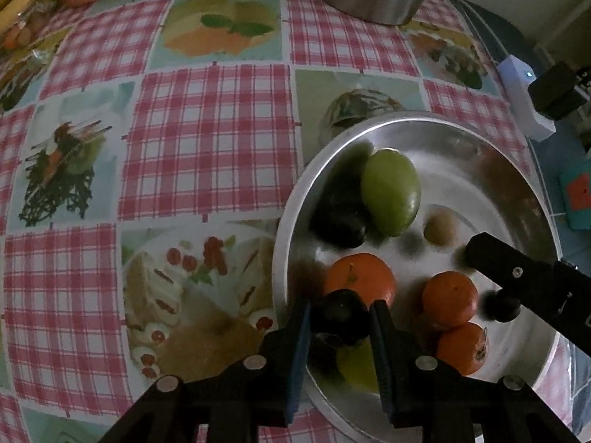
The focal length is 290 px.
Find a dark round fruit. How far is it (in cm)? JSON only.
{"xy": [340, 315], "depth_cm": 11.7}
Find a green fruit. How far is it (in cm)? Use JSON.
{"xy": [391, 189], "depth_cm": 16.5}
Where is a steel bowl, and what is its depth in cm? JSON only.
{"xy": [464, 176], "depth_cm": 21.9}
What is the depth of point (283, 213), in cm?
14.5
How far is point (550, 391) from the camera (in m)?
0.200
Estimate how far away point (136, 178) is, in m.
0.156
